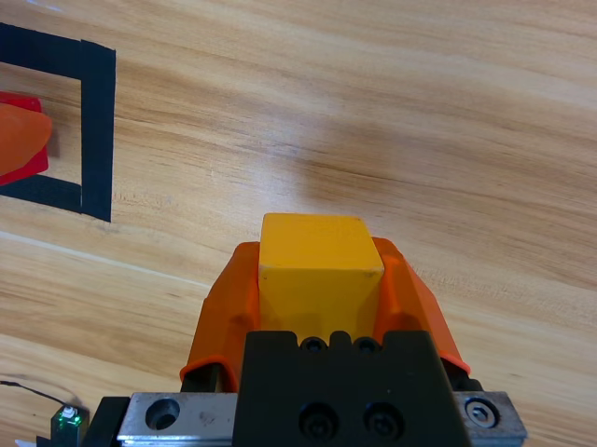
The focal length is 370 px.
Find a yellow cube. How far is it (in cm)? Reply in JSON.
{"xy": [320, 261], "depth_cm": 11.6}
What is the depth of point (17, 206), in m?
0.238
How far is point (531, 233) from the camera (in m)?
0.205
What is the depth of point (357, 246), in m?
0.125
